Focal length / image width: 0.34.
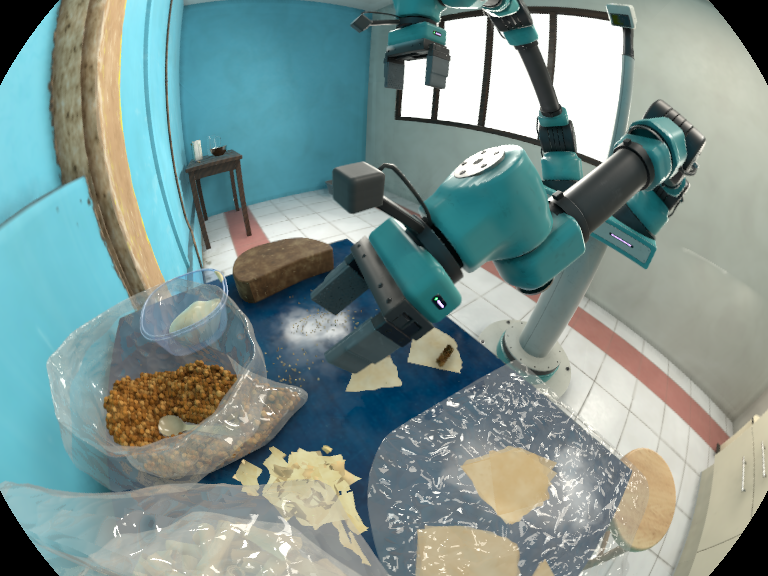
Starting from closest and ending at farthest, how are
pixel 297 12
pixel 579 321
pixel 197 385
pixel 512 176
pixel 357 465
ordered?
pixel 512 176 → pixel 357 465 → pixel 197 385 → pixel 579 321 → pixel 297 12

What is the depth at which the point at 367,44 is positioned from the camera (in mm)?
2358

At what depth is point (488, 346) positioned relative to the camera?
118.3 cm

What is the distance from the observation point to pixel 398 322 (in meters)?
0.192

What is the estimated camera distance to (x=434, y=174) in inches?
99.76

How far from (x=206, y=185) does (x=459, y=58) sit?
2954 mm

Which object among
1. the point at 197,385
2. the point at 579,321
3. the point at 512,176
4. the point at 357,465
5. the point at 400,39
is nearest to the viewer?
the point at 512,176

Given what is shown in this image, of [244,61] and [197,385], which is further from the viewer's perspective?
[244,61]

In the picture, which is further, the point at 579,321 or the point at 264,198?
the point at 264,198

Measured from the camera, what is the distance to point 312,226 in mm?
2279

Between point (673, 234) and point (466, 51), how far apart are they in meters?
2.268

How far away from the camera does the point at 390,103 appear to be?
2601 millimetres

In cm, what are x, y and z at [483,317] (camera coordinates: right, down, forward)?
(56.9, 16.9, 141.8)

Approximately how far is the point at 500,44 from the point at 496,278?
2.032 metres

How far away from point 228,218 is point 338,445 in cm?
294.8

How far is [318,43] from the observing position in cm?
206.2

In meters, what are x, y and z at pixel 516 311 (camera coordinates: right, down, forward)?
(0.817, 0.145, 1.470)

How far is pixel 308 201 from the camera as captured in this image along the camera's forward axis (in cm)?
285.5

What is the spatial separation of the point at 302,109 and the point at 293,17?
4.093 ft

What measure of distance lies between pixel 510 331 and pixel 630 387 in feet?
3.011

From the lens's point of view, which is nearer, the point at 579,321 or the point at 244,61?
the point at 579,321

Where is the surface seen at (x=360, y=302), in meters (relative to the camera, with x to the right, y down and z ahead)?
(-0.033, 0.020, 0.366)

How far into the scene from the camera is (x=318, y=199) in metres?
2.917
